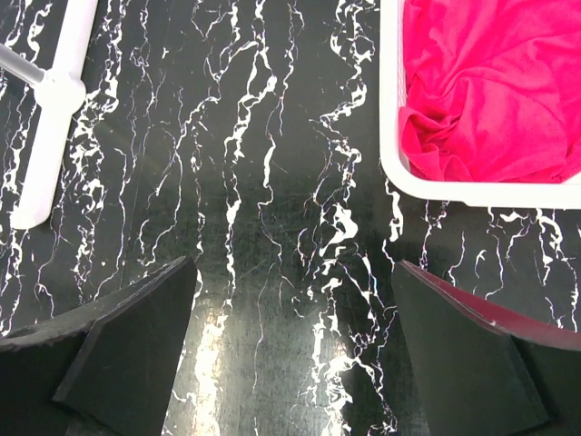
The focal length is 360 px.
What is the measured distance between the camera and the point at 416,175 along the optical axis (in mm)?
287

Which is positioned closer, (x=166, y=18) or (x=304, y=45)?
(x=304, y=45)

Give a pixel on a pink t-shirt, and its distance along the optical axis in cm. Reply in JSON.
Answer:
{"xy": [490, 82], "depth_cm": 30.0}

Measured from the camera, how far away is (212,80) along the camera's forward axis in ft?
1.452

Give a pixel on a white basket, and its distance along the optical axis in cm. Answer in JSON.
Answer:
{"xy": [472, 193], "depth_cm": 25.6}

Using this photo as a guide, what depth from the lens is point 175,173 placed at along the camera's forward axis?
1.395ft

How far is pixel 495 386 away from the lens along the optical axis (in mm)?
73

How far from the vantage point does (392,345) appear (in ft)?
1.119

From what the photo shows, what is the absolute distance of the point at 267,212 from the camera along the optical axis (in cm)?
39.3

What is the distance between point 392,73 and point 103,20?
0.442m

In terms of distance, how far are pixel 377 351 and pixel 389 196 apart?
0.509 ft

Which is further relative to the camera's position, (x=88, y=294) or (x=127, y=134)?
(x=127, y=134)

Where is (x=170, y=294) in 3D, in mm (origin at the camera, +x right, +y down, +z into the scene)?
(-42, 25, 121)

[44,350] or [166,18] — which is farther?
[166,18]

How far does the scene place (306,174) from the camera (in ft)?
1.291

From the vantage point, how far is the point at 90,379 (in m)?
0.075

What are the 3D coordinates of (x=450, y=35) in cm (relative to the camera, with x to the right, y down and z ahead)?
(13.7, -16.3, 30.9)

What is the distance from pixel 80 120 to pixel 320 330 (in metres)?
0.411

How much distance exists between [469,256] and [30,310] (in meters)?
0.501
